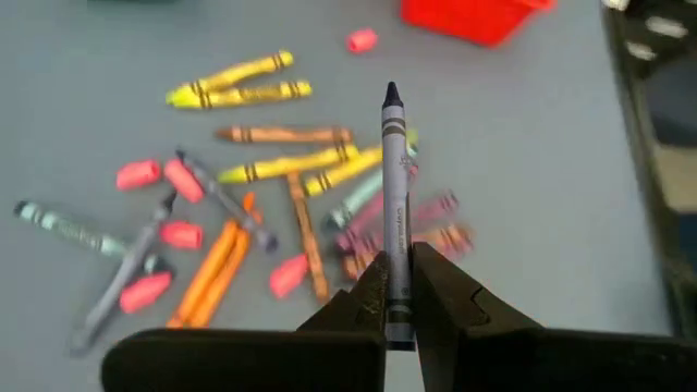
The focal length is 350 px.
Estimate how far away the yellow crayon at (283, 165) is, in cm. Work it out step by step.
Physical size ≈ 9.0 cm
Endpoints: (219, 180), (356, 149)
Size in the image = √((356 - 219)² + (180 - 149)²) = 140 px
Distance = focal length · physical size / size in the image = 350 · 9.0 / 140 = 22.5 cm
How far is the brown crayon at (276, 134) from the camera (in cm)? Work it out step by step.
Physical size ≈ 9.1 cm
Endpoints: (215, 134), (352, 134)
Size in the image = 352 - 215 = 137 px
Distance = focal length · physical size / size in the image = 350 · 9.1 / 137 = 23.2 cm
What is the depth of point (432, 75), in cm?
28.5
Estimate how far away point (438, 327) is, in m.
0.066
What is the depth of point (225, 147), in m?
0.231
